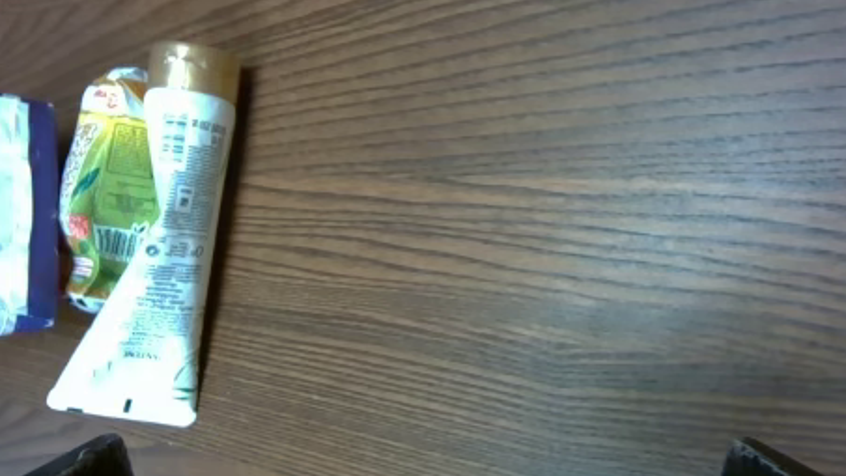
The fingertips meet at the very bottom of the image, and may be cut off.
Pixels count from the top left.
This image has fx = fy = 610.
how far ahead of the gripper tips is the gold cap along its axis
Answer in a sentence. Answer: The gold cap is 25.2 cm ahead.
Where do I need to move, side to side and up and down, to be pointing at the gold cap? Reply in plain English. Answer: Needs 12.3 cm to the left and 2.7 cm up to point at the gold cap.
